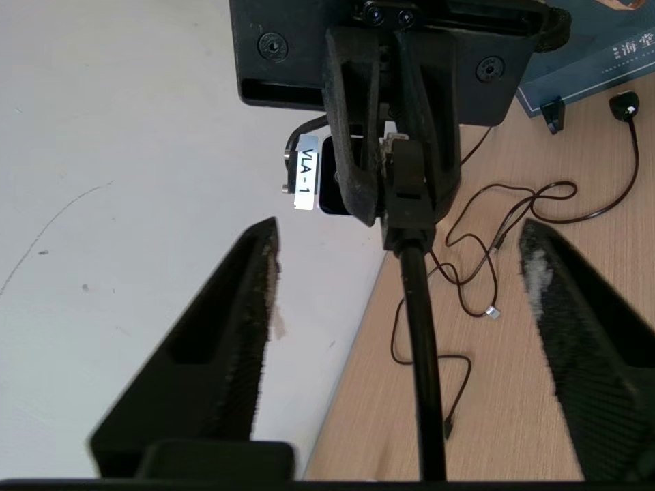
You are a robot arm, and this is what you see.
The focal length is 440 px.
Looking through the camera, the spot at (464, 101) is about 18.3 cm away.
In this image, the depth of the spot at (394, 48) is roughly 15.6 cm.
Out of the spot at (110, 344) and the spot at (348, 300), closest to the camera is the spot at (110, 344).
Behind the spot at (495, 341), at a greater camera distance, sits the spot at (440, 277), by 12.0 cm.
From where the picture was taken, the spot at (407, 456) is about 44.5 cm away.
